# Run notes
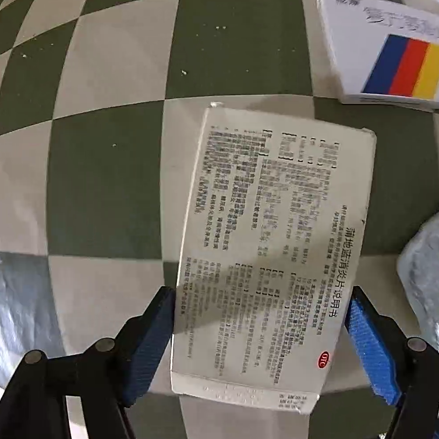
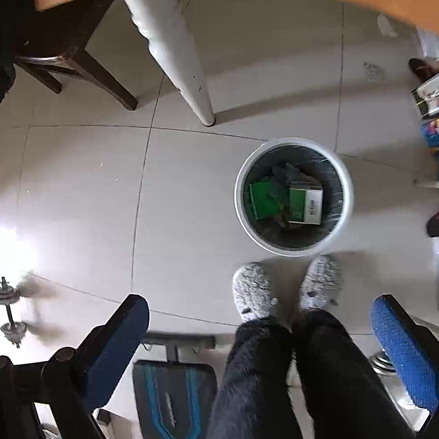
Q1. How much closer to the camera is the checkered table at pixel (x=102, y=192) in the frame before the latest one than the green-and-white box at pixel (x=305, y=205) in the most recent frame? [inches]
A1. 19.0

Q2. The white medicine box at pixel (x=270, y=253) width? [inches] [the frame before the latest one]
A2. 2.9

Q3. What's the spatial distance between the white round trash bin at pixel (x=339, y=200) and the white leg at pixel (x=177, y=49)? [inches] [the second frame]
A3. 17.8

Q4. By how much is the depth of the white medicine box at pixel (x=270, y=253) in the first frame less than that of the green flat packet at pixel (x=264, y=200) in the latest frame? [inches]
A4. 21.3

